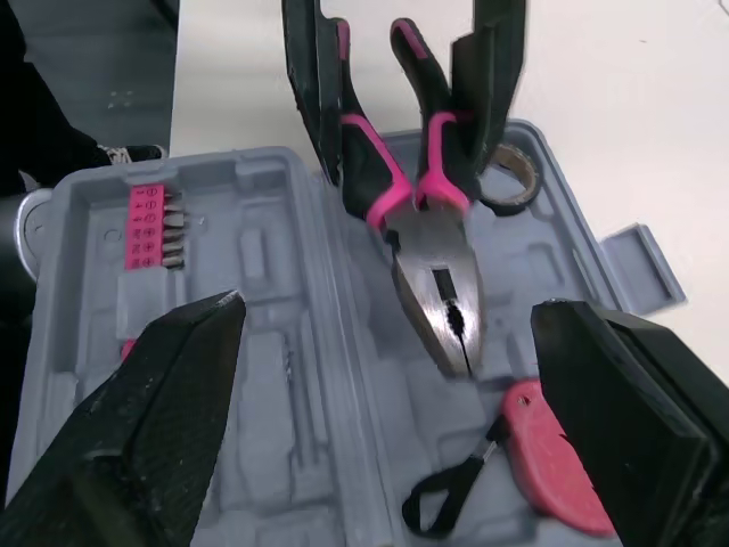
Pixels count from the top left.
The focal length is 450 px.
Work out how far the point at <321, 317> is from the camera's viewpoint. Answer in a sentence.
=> Measured from the camera, the point at <321, 317> is 18.7 cm away.
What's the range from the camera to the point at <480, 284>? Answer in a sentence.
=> As far as I can tell, the point at <480, 284> is 14.0 cm from the camera.
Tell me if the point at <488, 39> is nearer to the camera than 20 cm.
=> yes
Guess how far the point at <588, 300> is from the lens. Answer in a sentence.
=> The picture puts the point at <588, 300> at a depth of 20.3 cm.
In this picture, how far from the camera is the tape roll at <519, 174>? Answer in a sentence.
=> The scene depth at the tape roll at <519, 174> is 23.5 cm.
